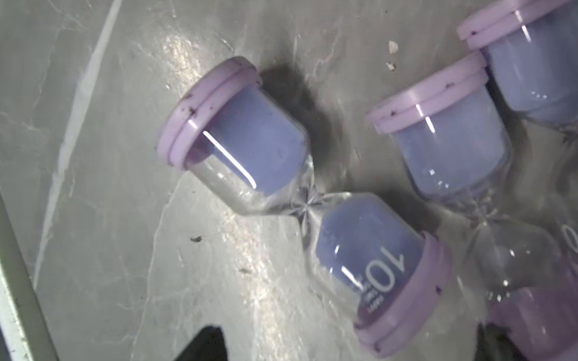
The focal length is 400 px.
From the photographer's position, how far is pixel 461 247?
0.162 m

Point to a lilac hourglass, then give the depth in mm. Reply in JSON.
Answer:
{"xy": [305, 206], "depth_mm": 166}

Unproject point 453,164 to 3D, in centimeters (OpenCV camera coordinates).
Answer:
(5.4, -0.5, 12.6)

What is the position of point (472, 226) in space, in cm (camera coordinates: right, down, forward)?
(7.5, 1.7, 15.9)

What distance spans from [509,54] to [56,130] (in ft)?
0.593

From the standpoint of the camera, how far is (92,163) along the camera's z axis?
0.594 feet

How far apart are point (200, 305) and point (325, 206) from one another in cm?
6.9

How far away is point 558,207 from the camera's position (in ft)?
0.463

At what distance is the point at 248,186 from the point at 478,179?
77mm

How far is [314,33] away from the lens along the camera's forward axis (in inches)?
6.16

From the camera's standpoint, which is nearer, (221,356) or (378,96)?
(221,356)

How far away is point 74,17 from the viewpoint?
0.172 metres

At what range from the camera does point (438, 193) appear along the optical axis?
131mm

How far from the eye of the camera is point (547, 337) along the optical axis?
128 mm

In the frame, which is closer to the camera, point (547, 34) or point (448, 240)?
point (547, 34)

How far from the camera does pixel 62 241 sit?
18.9cm

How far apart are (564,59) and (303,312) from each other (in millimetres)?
132

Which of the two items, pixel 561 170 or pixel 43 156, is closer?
pixel 561 170
